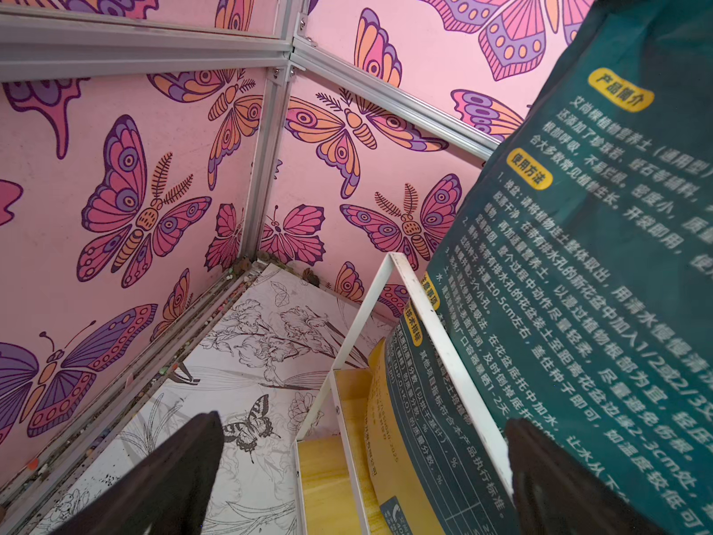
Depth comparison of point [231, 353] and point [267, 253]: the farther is point [267, 253].
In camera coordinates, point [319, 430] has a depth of 46.6cm.
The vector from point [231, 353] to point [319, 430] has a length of 18.5cm.
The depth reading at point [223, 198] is 52.7cm.
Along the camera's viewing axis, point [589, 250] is 12.2cm out.
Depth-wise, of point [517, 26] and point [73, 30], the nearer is point [73, 30].
